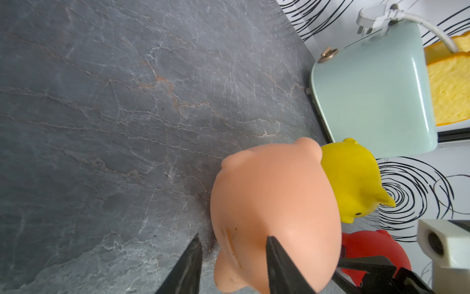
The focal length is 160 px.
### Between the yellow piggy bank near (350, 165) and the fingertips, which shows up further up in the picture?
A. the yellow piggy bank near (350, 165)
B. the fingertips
A

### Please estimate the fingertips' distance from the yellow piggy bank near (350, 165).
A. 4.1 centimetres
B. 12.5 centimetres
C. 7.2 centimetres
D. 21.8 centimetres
D

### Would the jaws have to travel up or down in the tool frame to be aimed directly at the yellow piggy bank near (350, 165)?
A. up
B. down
B

